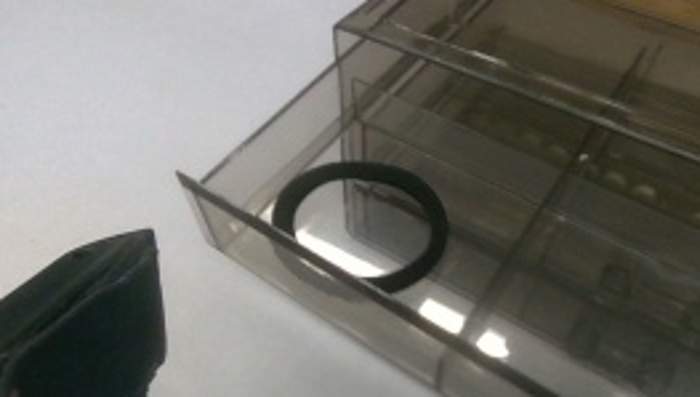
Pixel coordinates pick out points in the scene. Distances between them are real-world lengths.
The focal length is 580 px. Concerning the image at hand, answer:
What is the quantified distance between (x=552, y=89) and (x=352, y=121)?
0.068 meters

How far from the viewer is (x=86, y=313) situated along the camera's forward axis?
2.74 inches

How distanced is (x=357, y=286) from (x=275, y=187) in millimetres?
61

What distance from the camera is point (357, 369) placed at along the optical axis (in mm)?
215

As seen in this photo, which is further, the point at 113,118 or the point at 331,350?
the point at 113,118

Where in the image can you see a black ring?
[355,171]

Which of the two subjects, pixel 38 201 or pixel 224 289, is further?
pixel 38 201

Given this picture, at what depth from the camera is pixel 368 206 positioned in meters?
0.231

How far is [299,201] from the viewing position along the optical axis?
17.3 cm

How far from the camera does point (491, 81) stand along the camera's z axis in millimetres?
160

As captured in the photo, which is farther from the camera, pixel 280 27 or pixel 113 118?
pixel 280 27

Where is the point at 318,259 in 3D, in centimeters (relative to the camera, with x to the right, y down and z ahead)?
(-0.7, 1.4, 12.9)

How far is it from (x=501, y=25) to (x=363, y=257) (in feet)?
0.420

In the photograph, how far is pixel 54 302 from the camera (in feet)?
0.222

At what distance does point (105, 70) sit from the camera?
0.346m

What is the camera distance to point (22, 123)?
31.7 centimetres

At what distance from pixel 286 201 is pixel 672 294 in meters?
0.117

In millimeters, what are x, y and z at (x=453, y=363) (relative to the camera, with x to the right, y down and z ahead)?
(22, 35, 119)
